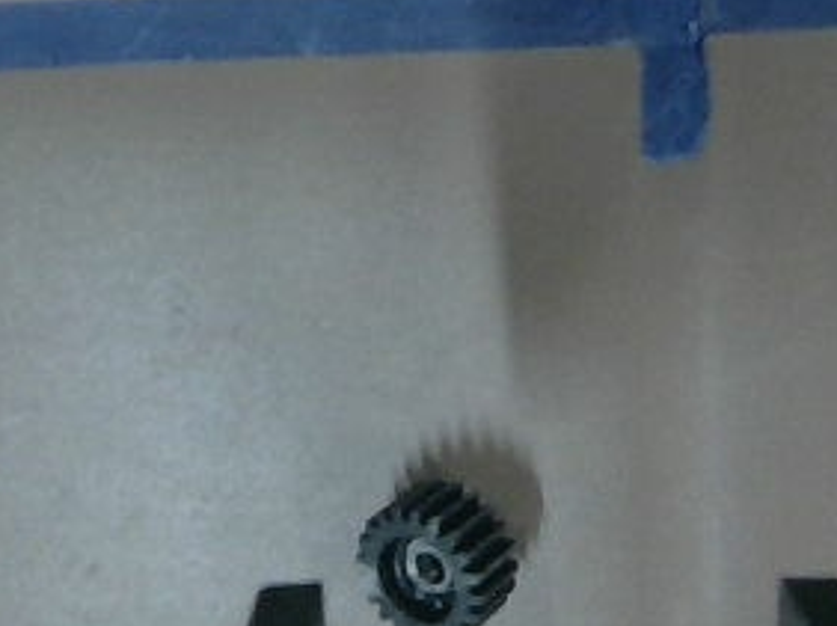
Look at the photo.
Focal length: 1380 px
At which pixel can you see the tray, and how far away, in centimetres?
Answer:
This photo doesn't show any tray.
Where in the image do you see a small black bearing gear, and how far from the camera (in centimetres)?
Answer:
<446, 568>, 20.2 cm
